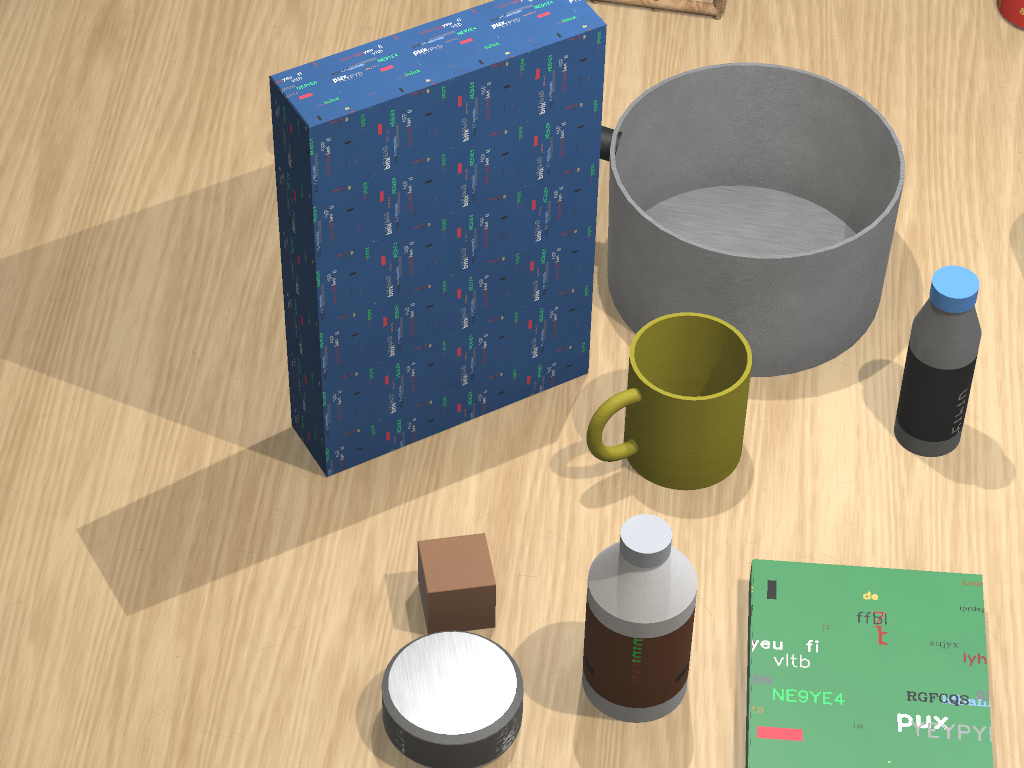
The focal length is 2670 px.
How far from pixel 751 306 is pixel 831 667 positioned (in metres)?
0.273

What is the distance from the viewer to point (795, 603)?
1.657 metres

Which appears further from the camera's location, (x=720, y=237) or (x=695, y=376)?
(x=720, y=237)

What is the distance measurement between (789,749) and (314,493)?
0.367 metres

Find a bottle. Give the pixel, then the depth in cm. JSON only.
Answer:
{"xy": [939, 365], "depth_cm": 171.6}

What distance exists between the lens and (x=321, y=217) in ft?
5.223

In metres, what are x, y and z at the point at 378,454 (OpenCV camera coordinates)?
(-0.088, 0.047, 1.768)

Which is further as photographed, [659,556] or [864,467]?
[864,467]

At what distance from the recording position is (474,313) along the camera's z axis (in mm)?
1722

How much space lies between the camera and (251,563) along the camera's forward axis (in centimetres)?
170.6

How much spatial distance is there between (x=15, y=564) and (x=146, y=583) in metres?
0.086

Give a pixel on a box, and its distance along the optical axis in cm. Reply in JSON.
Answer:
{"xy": [438, 222], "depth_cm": 164.7}

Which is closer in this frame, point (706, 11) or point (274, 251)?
point (274, 251)

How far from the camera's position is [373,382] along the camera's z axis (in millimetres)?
1717

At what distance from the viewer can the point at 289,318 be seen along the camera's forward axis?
1.705 m

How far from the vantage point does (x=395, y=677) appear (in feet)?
5.252

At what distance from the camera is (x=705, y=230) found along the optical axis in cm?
192.2

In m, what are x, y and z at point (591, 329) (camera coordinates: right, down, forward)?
(0.055, -0.038, 1.856)

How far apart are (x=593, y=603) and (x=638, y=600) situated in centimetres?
3.2
